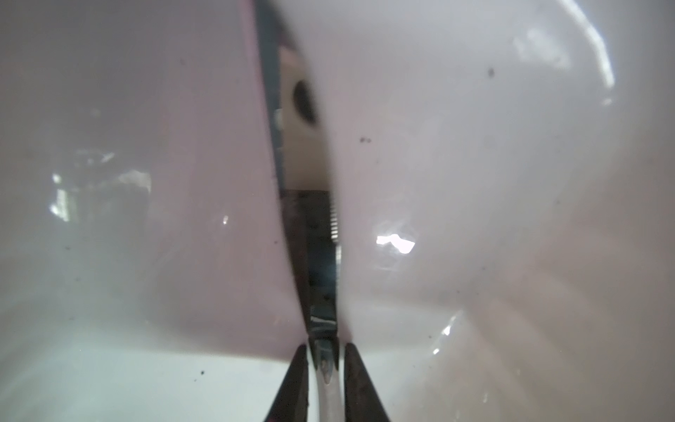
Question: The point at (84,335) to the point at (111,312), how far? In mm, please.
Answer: 15 mm

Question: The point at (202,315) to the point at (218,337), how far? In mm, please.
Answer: 11 mm

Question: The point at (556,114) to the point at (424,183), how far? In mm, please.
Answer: 36 mm

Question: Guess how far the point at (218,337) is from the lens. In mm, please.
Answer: 88 mm

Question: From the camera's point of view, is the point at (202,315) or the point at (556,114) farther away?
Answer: the point at (202,315)

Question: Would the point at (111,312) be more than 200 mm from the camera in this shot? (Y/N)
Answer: N

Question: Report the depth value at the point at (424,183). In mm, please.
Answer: 67 mm

